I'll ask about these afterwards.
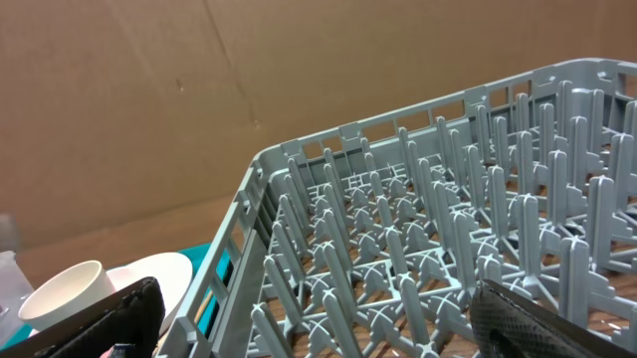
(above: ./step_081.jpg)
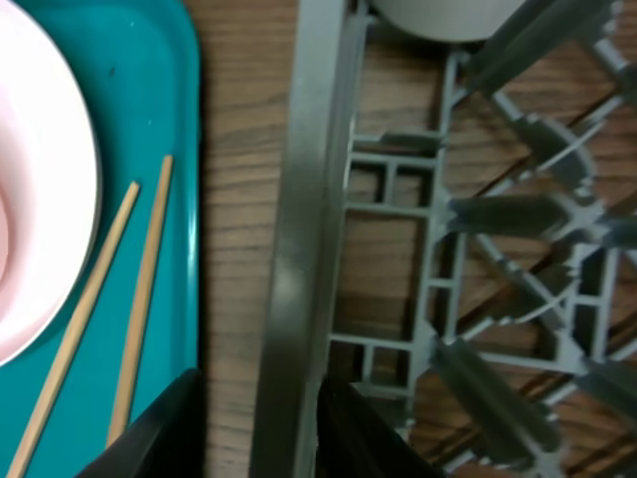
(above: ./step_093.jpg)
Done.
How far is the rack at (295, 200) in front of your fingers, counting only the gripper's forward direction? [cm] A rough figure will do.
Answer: 1 centimeter
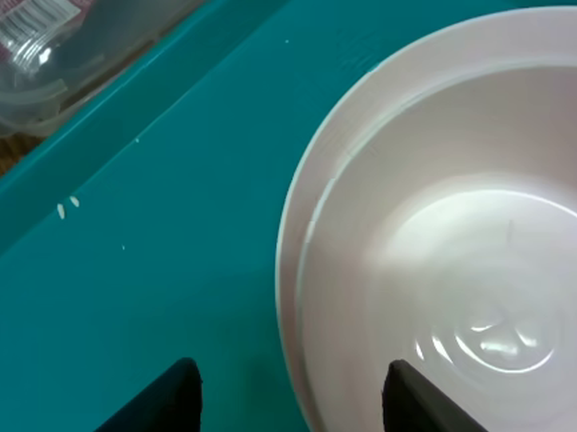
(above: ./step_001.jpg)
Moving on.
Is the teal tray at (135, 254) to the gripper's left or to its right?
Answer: left
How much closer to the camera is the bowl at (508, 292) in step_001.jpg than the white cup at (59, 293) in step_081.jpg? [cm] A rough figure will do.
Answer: 18 centimeters
